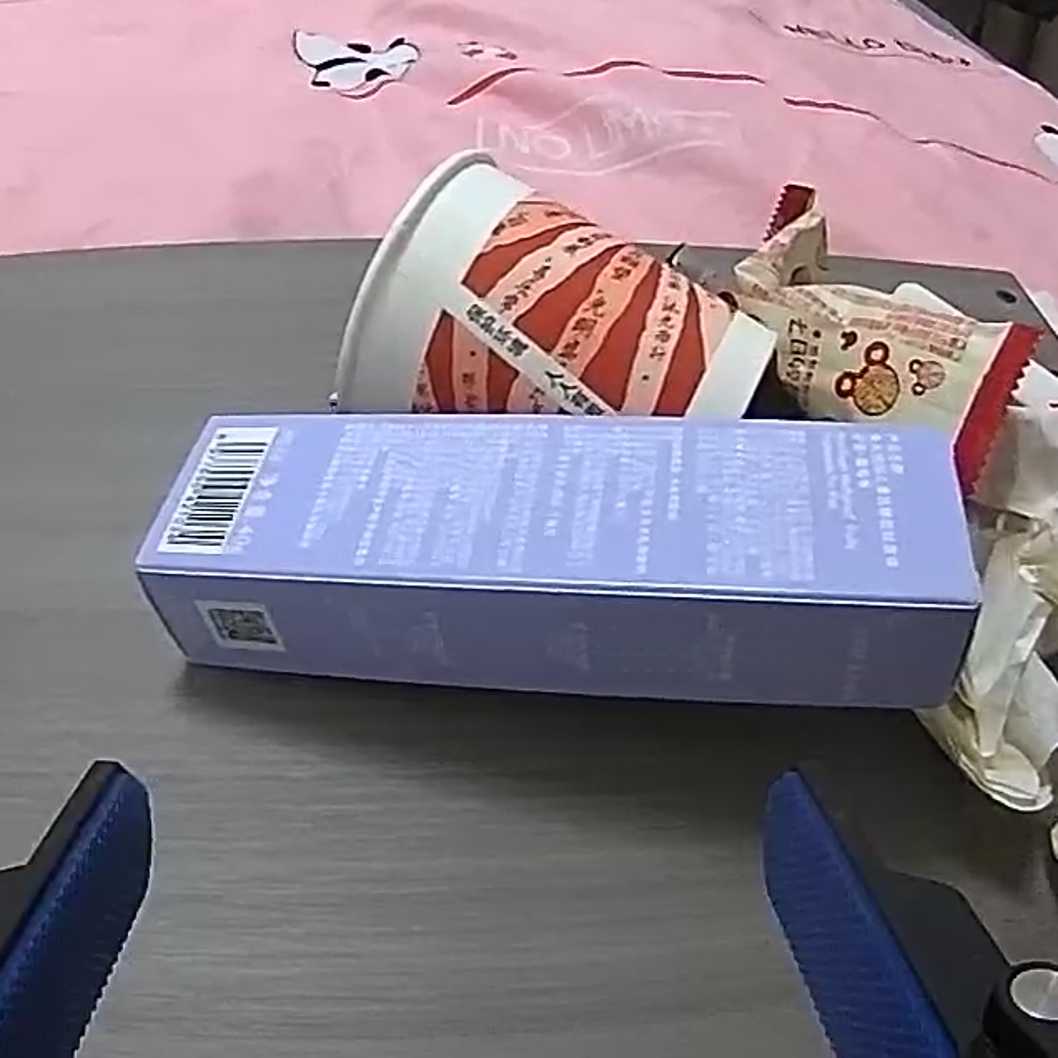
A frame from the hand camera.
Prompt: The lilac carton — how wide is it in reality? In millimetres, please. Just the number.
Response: 51

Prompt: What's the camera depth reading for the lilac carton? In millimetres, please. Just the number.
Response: 169

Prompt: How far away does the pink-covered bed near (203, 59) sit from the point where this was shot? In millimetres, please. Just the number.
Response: 580

